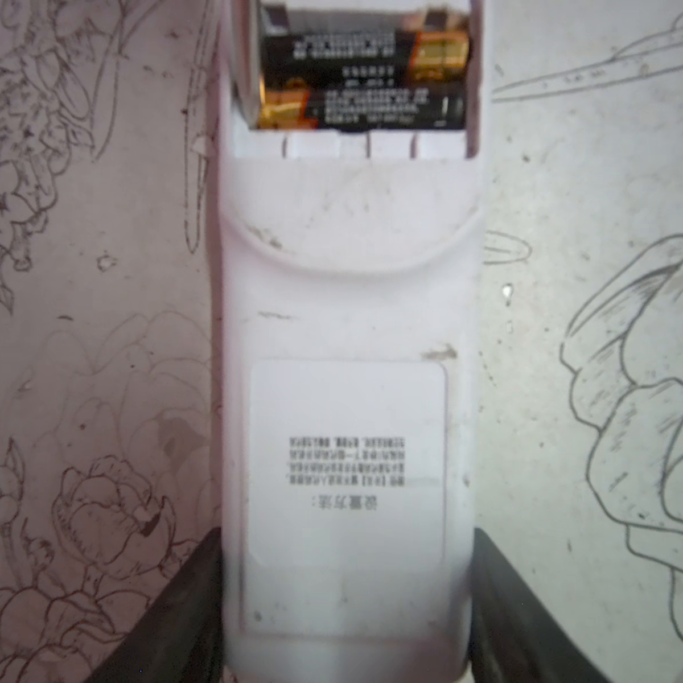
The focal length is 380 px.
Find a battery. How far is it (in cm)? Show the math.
Position in the image: (424, 107)
Edges: (260, 110), (465, 105)
Span in the image = √((465 − 260)² + (110 − 105)²) = 205 px
True span ≈ 4.3 cm
Distance = focal length × true span ÷ span in the image = 380 × 4.3 ÷ 205 = 8.0 cm
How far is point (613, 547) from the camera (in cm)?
9.6
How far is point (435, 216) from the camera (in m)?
0.077
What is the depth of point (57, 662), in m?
0.101
